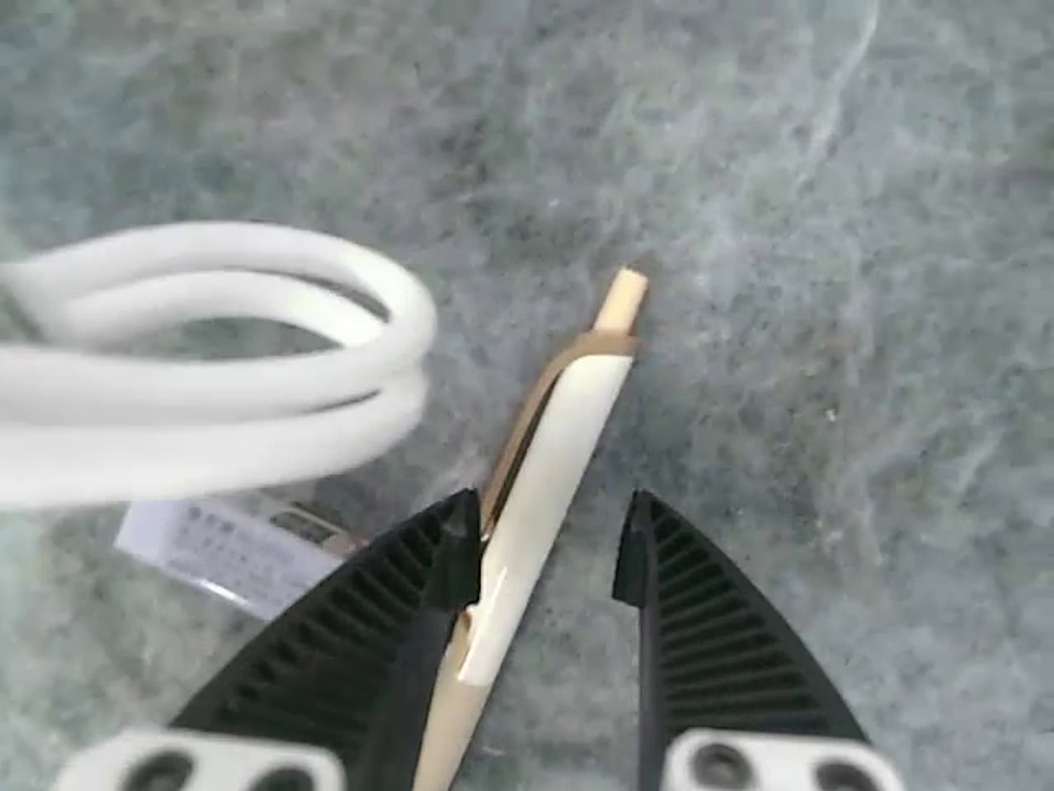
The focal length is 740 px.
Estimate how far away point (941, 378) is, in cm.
12.5
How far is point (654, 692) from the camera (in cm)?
8.8
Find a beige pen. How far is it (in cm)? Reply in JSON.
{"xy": [562, 421], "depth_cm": 12.6}
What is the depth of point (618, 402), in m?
0.13
